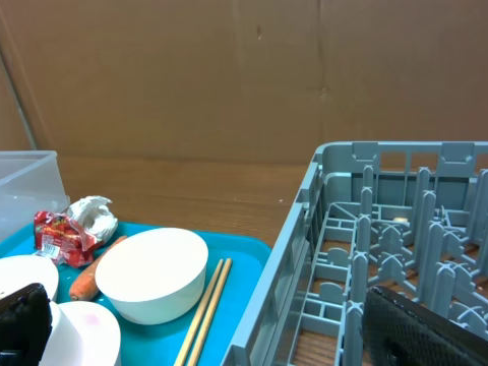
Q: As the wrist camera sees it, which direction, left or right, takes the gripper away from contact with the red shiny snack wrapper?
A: right
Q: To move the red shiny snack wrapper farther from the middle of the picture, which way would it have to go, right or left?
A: left
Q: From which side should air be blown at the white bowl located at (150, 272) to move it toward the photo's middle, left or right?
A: left
